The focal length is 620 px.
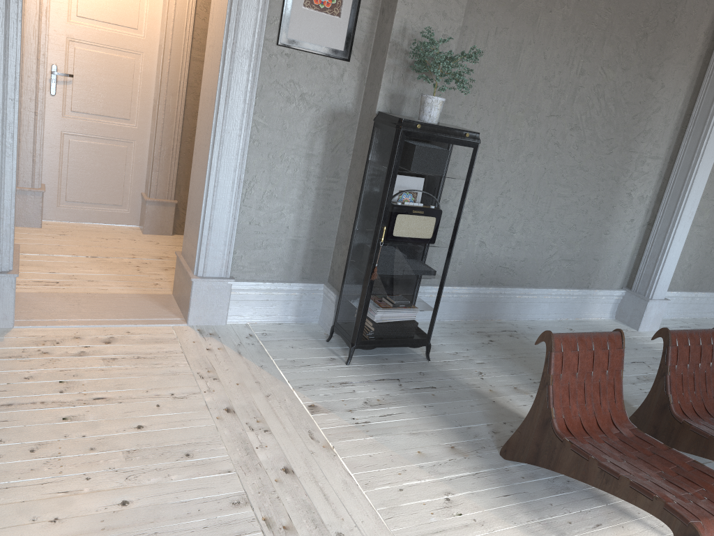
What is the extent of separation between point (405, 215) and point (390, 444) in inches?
50.0

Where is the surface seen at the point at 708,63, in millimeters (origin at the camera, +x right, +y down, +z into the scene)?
(2678, -1686, 5088)

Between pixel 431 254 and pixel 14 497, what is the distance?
2376mm

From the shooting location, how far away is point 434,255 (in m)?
3.72

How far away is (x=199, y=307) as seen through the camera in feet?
12.3

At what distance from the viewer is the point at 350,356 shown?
369 centimetres

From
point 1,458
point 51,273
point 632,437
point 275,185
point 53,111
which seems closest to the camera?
point 1,458

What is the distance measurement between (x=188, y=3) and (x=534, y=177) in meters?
2.99

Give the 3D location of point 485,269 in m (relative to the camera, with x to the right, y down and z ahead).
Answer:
(0.79, 0.01, 4.80)

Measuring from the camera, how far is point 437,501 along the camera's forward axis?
2.64 m

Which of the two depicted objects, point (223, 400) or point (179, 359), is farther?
point (179, 359)

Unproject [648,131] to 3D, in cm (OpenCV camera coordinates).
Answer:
(219, -113, 511)

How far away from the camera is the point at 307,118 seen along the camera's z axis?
3688mm

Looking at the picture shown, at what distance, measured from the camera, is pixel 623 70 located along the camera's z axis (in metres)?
4.74

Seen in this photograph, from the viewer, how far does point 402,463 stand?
9.36 feet

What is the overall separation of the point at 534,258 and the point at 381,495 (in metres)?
2.90

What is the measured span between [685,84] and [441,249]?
2.92 meters

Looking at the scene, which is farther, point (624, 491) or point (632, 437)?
point (632, 437)

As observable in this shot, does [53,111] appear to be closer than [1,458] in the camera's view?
No

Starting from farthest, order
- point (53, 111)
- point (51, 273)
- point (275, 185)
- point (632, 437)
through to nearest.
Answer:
point (53, 111) > point (51, 273) > point (275, 185) > point (632, 437)

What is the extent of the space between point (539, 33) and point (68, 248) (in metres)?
3.71

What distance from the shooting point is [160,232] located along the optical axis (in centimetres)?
529

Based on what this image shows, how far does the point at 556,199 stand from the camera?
16.0 ft
